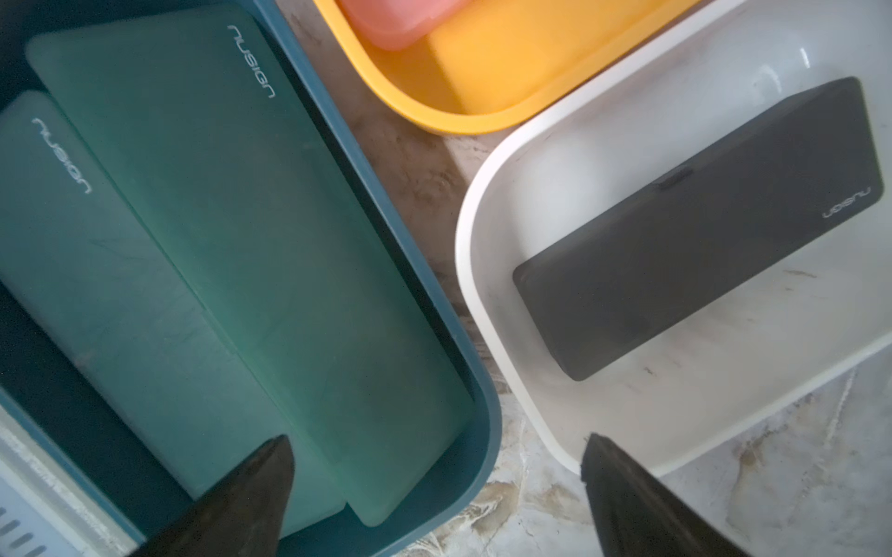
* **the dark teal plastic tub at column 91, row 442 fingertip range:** 15.5 cm
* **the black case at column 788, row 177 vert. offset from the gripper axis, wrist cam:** Up by 5.8 cm
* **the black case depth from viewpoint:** 16.6 cm
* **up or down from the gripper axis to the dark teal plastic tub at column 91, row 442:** Down
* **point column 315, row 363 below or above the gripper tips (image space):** Above
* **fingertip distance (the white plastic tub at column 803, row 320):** 21.2 cm
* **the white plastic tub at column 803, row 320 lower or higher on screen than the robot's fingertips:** Higher
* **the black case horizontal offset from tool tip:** Right by 18.4 cm
